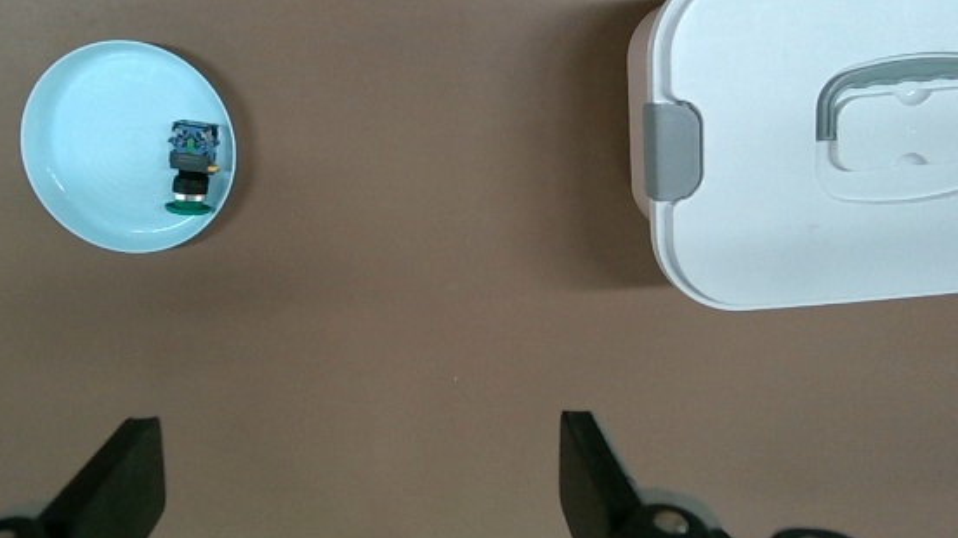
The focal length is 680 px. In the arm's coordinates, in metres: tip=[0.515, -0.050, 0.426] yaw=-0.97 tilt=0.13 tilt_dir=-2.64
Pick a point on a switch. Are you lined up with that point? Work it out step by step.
Switch: pixel (196, 165)
Where the gripper would land: (402, 138)
Offset right in the picture ≈ -0.172 m
Offset up in the picture ≈ -0.016 m
Picture right, in the arm's axes = (cos(yaw), sin(yaw)) = (cos(-0.97), sin(-0.97)) = (0.565, -0.825)
Picture up, in the arm's axes = (-sin(yaw), cos(yaw)) = (0.825, 0.565)
Move = offset right · picture right + offset up · picture up = -0.172 · (0.565, -0.825) + (-0.016) · (0.825, 0.565) = (-0.110, 0.133) m
Target = tip + move = (0.515, -0.050) + (-0.110, 0.133) = (0.405, 0.083) m
Length of the move = √((-0.110)² + 0.133²) = 0.173 m
Lined up (within 0.02 m)? 0.173 ≥ 0.02, so no
